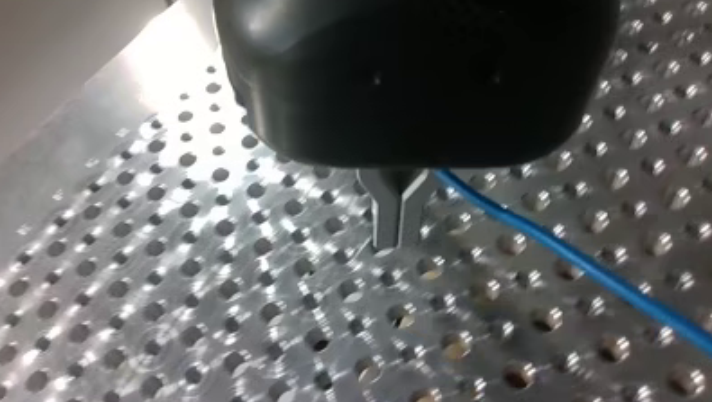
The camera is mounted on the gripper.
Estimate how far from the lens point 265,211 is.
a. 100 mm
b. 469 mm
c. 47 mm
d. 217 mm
d.
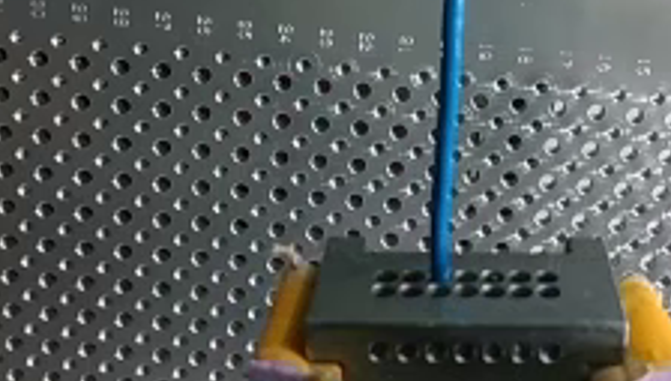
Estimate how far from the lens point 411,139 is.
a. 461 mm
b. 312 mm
a.
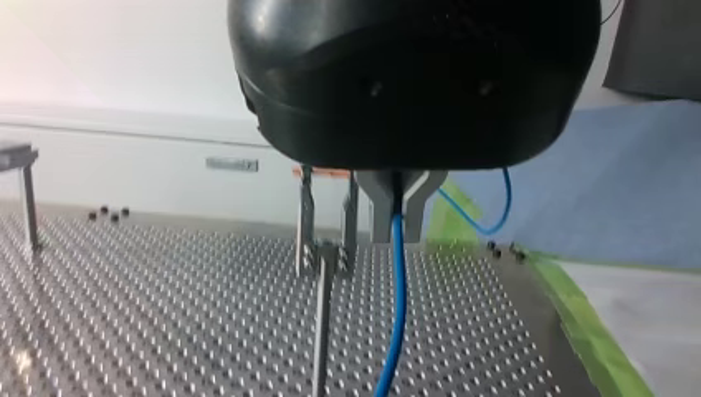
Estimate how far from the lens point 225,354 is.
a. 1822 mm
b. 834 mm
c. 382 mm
c.
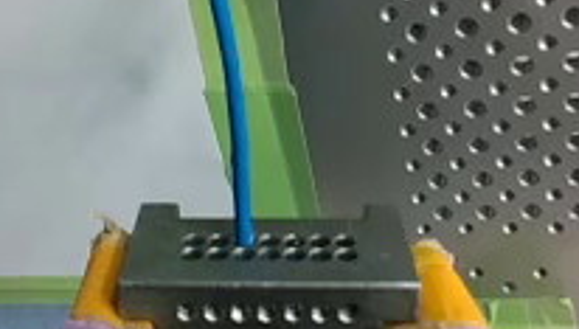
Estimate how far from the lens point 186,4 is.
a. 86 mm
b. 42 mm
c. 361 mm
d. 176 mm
c.
